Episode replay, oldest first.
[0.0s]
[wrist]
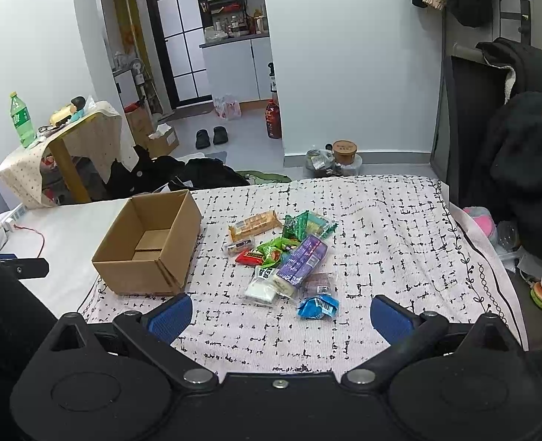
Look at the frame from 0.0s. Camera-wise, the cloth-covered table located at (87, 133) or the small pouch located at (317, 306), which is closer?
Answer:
small pouch
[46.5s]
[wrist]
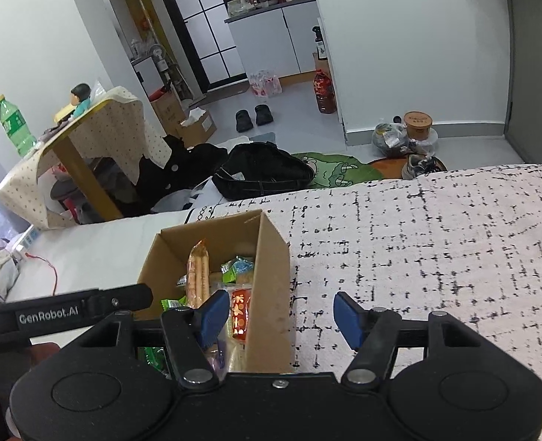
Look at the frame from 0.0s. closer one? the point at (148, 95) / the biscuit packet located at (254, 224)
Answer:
biscuit packet located at (254, 224)
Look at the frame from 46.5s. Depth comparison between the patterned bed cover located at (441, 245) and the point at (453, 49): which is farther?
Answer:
point at (453, 49)
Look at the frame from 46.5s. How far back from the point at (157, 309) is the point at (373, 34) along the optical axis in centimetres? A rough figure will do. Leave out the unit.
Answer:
64
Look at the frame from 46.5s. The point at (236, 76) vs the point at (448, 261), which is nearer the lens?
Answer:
point at (448, 261)
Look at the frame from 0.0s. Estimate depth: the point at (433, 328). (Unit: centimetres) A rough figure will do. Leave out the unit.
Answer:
7
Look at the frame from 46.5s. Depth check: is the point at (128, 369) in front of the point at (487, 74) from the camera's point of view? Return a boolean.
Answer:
True
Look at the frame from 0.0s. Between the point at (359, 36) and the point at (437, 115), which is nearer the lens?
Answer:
point at (359, 36)
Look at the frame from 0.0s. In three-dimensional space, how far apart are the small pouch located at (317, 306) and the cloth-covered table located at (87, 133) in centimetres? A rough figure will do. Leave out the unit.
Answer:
138
